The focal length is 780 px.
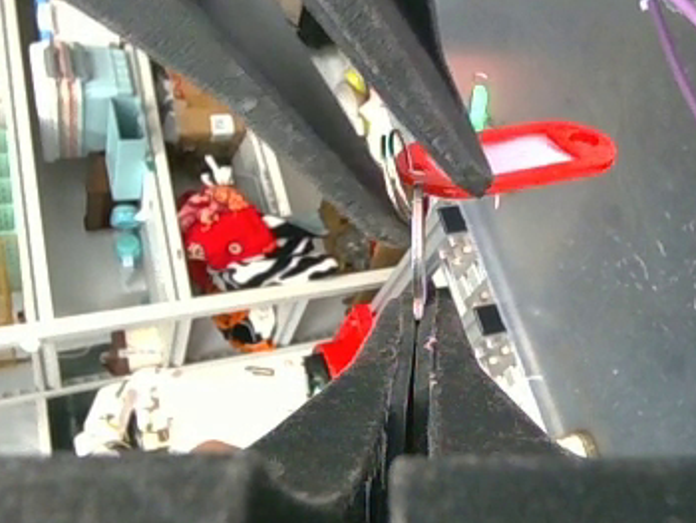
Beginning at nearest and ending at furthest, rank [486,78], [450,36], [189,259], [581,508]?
1. [581,508]
2. [486,78]
3. [450,36]
4. [189,259]

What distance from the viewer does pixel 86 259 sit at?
2392 mm

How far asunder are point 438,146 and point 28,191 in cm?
208.2

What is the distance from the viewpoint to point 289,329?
2.287 meters

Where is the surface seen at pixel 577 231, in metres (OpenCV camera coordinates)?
(0.193, -0.025, 0.640)

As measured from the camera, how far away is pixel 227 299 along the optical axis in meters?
2.038

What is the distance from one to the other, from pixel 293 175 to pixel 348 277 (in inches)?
14.59

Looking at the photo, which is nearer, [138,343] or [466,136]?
[466,136]

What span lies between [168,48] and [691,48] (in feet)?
1.501

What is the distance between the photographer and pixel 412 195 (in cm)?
14.4

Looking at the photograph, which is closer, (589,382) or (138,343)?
(589,382)

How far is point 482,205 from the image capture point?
78.5 centimetres

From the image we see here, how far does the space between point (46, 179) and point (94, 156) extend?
6.78 inches

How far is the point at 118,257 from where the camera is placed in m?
2.418

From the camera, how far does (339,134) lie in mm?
139

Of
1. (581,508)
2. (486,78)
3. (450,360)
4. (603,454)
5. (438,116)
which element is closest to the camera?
(581,508)

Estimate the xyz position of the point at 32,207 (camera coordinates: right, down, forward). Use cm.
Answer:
(-76.5, -13.6, 202.7)

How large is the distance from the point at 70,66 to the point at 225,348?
89.9 centimetres

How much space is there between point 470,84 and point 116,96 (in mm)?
1634

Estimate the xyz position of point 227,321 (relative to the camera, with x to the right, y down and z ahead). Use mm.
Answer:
(-333, 165, 2299)

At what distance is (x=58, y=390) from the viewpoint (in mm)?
2242

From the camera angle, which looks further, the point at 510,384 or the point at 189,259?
the point at 189,259

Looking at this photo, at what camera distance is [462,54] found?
77.7 cm
